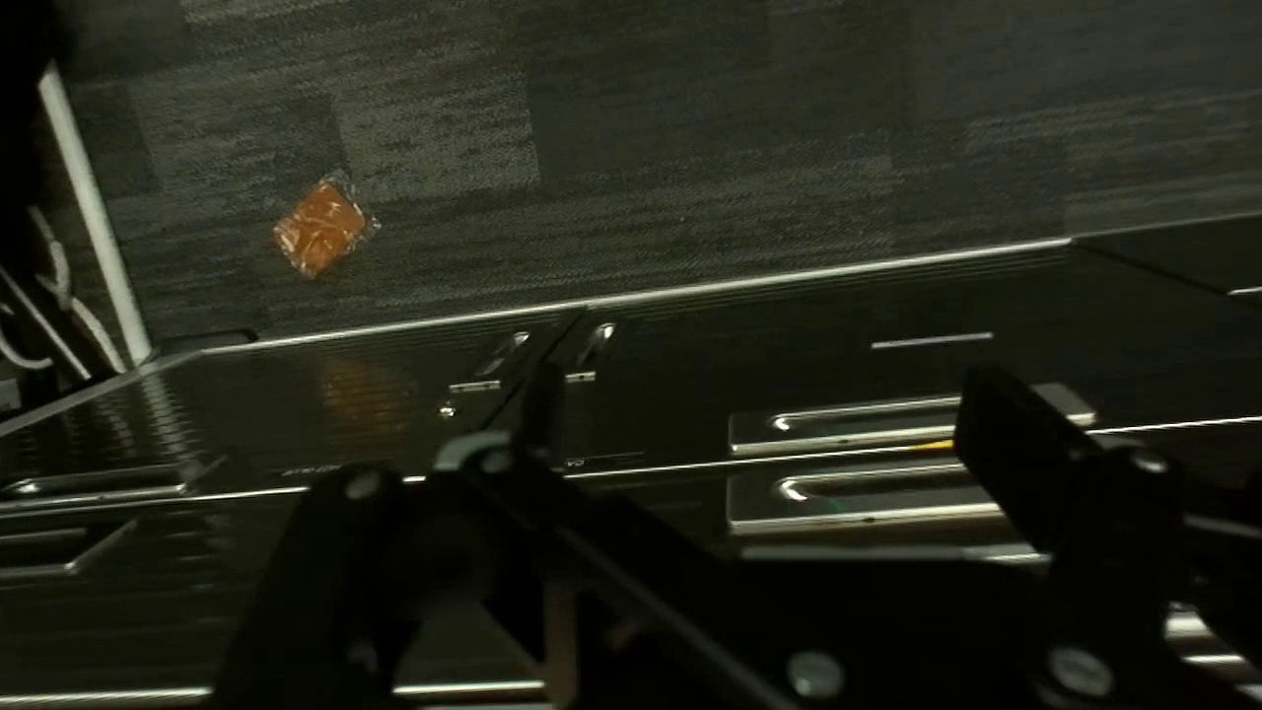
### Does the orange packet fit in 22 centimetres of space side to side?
yes

